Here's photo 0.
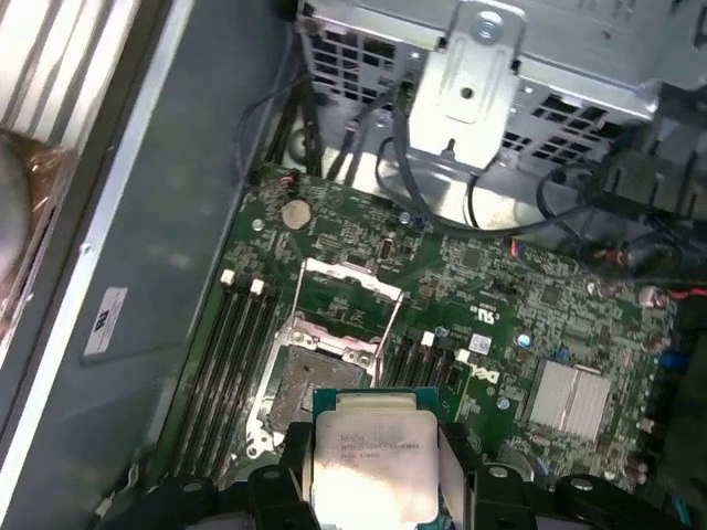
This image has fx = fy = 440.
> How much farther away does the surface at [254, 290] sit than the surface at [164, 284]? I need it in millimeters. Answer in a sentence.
The surface at [254, 290] is farther by 43 millimeters.
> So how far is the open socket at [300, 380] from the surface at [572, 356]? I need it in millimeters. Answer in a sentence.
I get 182 millimeters.
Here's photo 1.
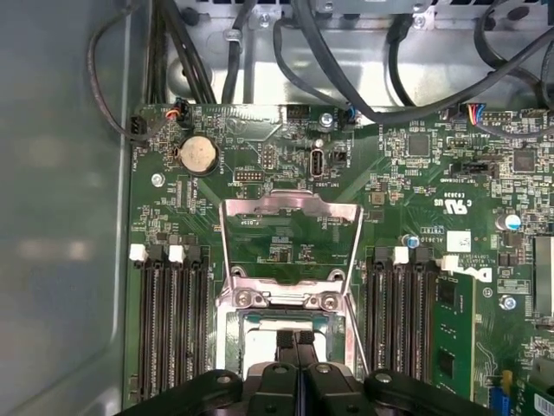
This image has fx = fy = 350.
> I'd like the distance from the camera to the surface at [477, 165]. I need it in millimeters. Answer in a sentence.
It's 181 millimeters away.
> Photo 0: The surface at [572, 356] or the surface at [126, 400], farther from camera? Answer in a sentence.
The surface at [572, 356], it's more distant.
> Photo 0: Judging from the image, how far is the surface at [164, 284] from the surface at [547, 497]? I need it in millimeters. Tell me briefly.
~204 millimeters
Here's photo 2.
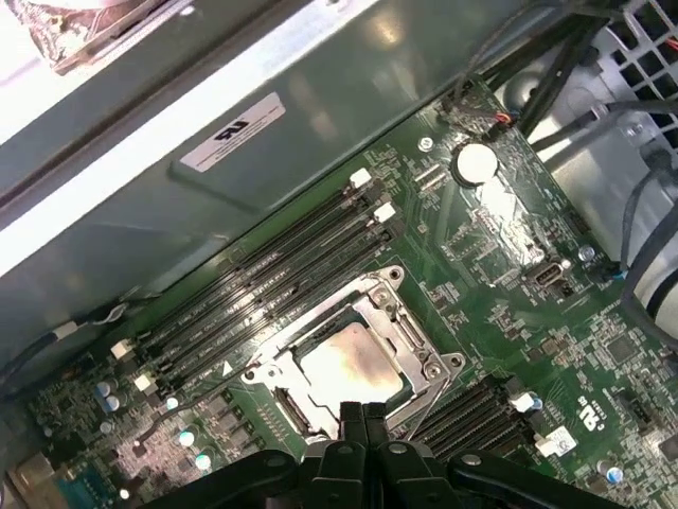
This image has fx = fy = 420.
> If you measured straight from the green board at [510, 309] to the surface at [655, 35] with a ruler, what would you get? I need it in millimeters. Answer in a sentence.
My estimate is 143 millimeters.
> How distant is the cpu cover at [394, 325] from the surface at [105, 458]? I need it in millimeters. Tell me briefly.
About 174 millimeters apart.
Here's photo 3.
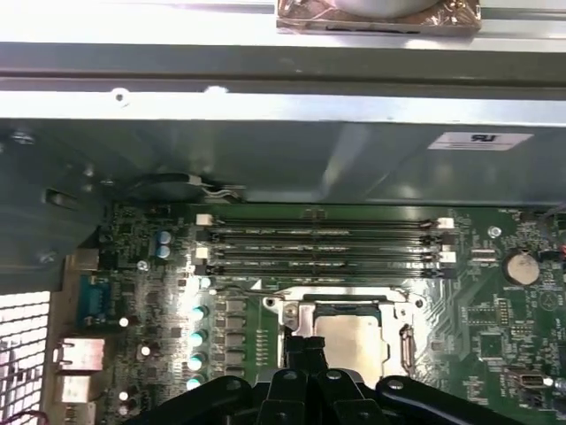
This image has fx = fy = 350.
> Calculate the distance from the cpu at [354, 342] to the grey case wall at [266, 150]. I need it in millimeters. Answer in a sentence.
It's about 134 millimeters.
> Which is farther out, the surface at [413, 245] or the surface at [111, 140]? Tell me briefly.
The surface at [413, 245].
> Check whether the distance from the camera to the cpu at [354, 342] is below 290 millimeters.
Yes.
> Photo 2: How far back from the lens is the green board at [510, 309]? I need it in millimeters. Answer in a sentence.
The green board at [510, 309] sits about 219 millimeters away.
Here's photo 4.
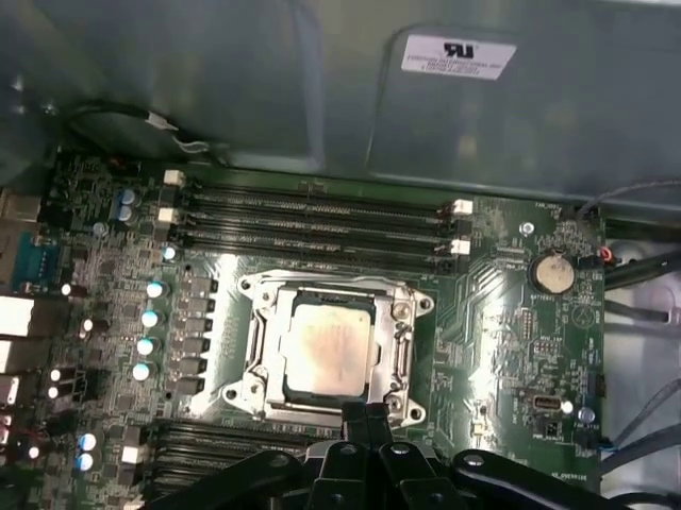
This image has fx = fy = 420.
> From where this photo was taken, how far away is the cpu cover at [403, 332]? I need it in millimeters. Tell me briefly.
Estimated at 213 millimeters.
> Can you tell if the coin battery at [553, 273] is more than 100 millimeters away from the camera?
Yes.
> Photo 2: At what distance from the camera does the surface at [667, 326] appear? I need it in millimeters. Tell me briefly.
225 millimeters or so.
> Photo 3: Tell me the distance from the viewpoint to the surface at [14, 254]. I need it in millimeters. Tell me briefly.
Approximately 140 millimeters.
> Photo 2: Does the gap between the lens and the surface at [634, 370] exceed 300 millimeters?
No.
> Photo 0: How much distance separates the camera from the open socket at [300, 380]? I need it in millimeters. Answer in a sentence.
Its depth is about 291 millimeters.
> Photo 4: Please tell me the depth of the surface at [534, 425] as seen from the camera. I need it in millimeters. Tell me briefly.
Roughly 214 millimeters from the viewpoint.
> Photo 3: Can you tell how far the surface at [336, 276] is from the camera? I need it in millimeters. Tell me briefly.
Maybe 223 millimeters.
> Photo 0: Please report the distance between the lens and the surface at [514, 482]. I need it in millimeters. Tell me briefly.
Approximately 106 millimeters.
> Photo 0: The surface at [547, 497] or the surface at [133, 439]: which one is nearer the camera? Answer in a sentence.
That's the surface at [547, 497].
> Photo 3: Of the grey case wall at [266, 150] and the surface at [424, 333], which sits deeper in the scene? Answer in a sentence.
It's the surface at [424, 333].
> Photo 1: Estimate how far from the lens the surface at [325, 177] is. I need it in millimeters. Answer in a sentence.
The depth is 192 millimeters.
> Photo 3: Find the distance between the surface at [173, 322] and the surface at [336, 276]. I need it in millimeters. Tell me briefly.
Best guess: 106 millimeters.
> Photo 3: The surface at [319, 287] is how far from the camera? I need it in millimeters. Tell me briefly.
Roughly 222 millimeters.
